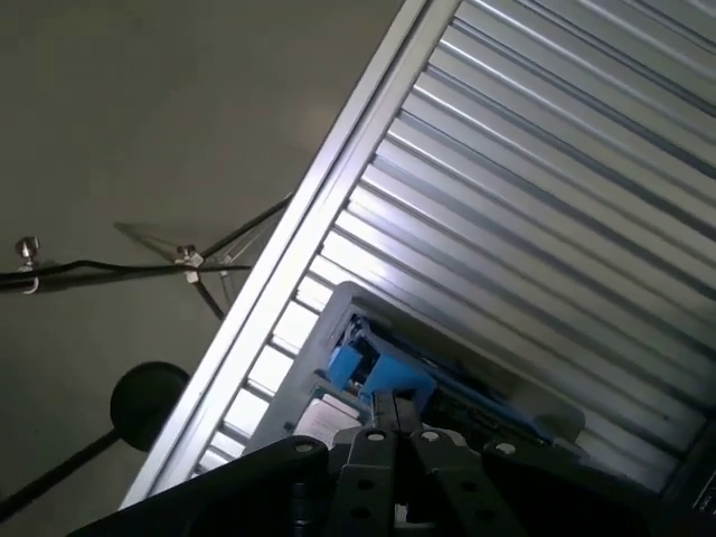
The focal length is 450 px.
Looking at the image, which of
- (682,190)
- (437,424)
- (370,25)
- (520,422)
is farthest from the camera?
(370,25)

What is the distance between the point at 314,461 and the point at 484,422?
0.366ft

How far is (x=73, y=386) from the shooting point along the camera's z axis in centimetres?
117.6

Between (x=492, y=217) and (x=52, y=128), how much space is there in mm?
1255

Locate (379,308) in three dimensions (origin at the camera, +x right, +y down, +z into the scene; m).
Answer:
(0.017, 0.025, 0.333)

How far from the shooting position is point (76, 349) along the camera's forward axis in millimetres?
1169

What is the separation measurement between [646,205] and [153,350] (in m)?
1.156

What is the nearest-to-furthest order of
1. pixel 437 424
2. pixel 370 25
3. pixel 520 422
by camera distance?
pixel 437 424
pixel 520 422
pixel 370 25

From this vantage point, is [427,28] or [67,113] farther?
[67,113]

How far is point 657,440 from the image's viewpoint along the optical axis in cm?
33.8

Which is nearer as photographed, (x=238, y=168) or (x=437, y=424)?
(x=437, y=424)

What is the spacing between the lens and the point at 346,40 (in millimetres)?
1124

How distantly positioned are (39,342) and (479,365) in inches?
49.65

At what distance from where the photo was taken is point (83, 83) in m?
1.135

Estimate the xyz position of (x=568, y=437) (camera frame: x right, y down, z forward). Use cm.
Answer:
(16.2, 12.5, 33.6)

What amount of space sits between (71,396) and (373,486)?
53.80 inches

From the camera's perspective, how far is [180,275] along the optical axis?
115.6 centimetres

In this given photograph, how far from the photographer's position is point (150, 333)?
1165 mm

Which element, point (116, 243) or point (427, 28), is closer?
point (427, 28)

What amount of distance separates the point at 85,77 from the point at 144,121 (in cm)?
19.2

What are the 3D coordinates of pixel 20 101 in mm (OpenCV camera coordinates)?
(-876, -452, 1141)

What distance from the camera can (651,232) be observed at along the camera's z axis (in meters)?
0.331

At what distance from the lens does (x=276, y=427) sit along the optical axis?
33.2cm
